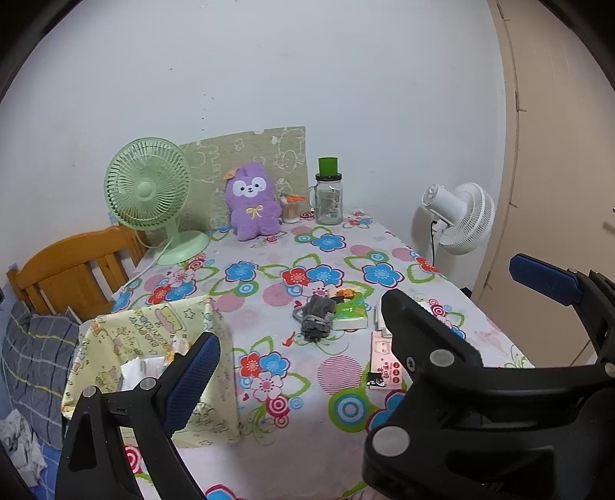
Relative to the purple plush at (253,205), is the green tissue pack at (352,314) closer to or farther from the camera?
closer
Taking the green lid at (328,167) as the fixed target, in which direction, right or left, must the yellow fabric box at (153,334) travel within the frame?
right
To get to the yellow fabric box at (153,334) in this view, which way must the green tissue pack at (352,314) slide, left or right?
left
